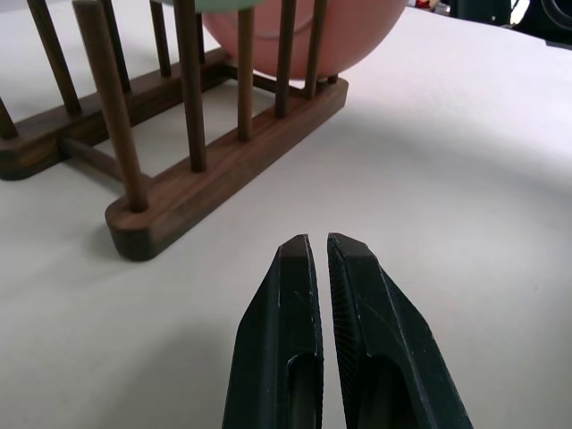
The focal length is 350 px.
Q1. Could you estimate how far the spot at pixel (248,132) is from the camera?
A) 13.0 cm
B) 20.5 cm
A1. B) 20.5 cm

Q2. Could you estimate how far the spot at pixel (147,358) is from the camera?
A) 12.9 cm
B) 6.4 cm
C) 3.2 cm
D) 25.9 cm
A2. A) 12.9 cm

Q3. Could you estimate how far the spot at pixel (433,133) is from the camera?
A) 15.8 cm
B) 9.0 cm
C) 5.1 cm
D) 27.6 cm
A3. D) 27.6 cm

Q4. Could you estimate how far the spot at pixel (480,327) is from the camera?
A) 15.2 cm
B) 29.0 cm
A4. A) 15.2 cm

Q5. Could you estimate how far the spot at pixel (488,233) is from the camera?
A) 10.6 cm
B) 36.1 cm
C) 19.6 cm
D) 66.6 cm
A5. C) 19.6 cm

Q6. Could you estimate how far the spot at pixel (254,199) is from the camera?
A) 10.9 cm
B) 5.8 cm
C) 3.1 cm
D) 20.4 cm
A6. D) 20.4 cm

